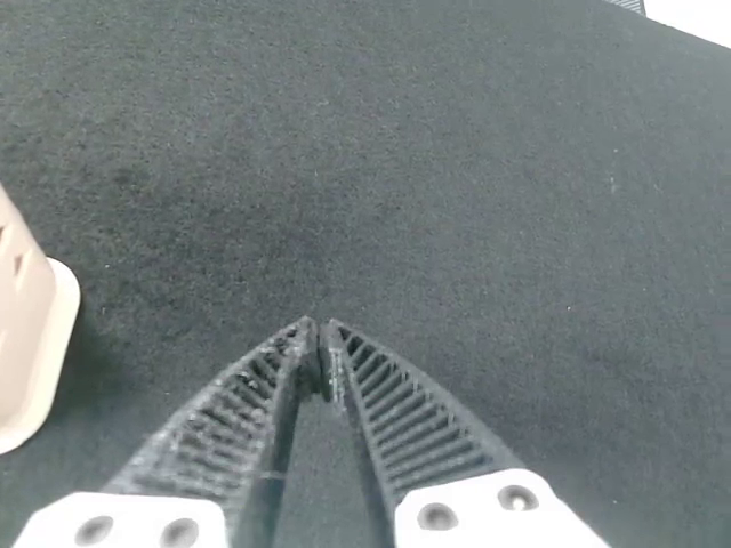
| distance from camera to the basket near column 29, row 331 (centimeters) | 17 |
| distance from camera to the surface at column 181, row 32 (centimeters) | 26 |
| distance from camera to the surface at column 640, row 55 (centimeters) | 34 |
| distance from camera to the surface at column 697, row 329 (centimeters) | 26 |
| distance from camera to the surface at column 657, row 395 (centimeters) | 24 |
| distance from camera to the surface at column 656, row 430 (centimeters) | 23 |
